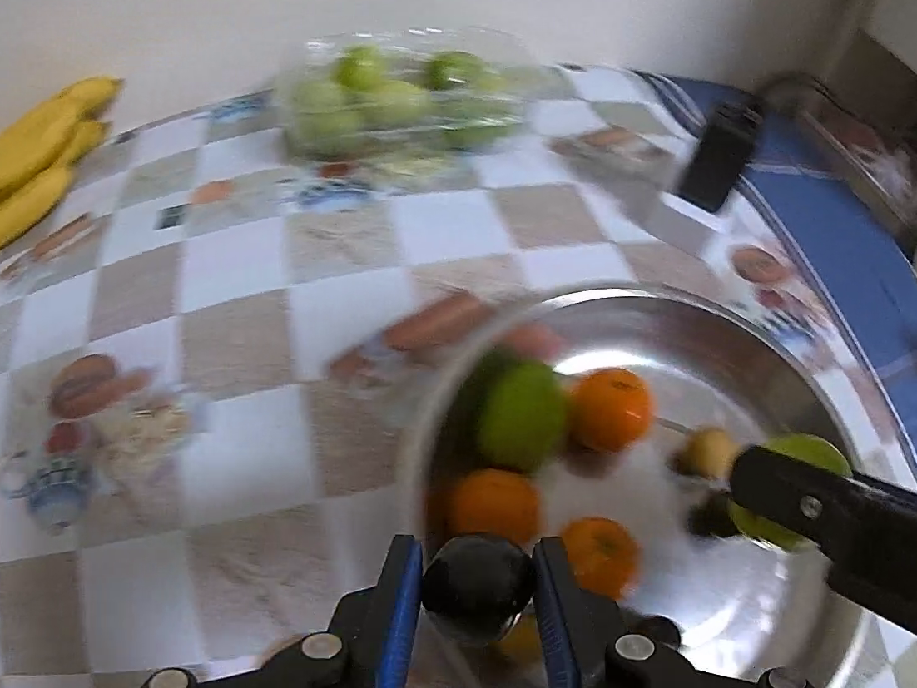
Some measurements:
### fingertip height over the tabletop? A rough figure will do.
0.08 m.

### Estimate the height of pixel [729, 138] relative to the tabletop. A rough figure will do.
0.08 m.

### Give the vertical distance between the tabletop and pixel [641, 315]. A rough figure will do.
0.02 m.

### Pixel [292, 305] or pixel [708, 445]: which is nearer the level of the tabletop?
Pixel [292, 305].

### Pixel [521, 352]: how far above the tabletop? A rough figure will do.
0.02 m.

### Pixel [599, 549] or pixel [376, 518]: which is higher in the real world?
Pixel [599, 549].

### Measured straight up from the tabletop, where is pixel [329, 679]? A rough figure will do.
0.13 m.

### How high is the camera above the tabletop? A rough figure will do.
0.21 m.

